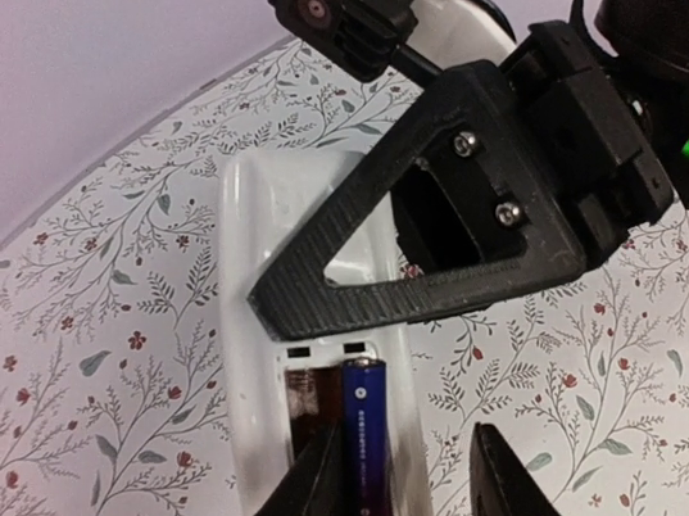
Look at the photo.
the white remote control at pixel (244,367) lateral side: Left
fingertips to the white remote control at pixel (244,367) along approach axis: 0.007 m
